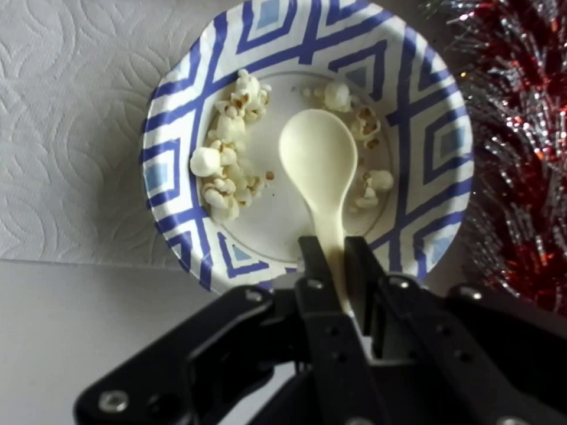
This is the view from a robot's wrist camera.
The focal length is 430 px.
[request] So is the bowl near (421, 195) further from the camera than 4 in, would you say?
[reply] yes
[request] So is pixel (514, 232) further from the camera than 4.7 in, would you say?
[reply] yes
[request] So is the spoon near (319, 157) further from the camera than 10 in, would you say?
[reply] no
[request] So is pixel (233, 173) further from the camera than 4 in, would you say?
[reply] yes
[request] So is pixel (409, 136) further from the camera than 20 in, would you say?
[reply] no
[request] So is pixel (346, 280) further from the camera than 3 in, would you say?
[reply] yes
